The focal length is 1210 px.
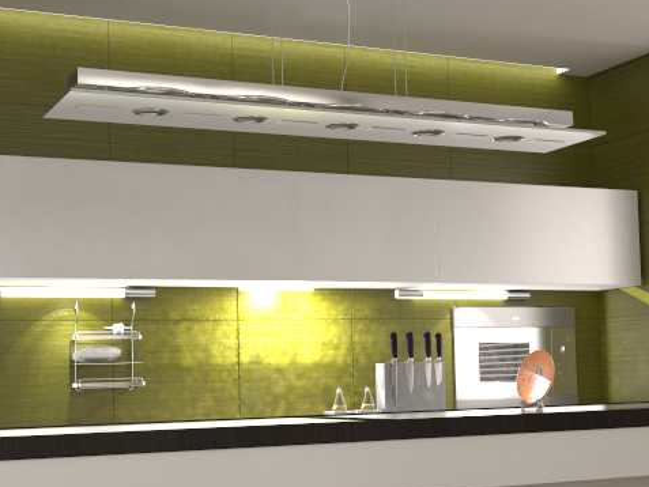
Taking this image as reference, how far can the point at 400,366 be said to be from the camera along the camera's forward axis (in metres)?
5.06

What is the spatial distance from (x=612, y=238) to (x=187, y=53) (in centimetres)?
204

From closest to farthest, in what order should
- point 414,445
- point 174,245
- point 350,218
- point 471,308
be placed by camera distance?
1. point 414,445
2. point 174,245
3. point 350,218
4. point 471,308

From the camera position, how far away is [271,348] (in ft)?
16.4

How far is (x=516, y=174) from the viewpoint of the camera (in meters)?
5.60

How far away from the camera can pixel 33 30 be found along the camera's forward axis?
4.72 meters

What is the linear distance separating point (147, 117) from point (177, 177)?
3.81ft

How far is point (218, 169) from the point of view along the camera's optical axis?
15.2ft

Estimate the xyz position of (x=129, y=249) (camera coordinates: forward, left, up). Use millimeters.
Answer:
(4435, 712, -24)

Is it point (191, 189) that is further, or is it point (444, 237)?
point (444, 237)

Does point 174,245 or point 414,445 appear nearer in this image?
point 414,445

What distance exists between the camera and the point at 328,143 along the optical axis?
5205 mm

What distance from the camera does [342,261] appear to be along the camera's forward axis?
4.80m

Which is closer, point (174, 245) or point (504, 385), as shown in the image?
point (174, 245)

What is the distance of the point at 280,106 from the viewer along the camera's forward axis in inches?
130

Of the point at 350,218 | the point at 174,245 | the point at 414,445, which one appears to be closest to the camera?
the point at 414,445

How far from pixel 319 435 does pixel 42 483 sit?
70cm

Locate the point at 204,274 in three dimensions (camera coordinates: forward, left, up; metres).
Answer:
(4.55, 0.45, -0.12)

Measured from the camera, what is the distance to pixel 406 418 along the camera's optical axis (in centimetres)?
335

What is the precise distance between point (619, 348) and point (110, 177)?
2.54 metres

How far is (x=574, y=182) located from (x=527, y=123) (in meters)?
2.01

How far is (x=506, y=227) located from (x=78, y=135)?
1.82 meters

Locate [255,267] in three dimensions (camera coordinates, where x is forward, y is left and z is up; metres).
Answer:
(4.64, 0.27, -0.09)
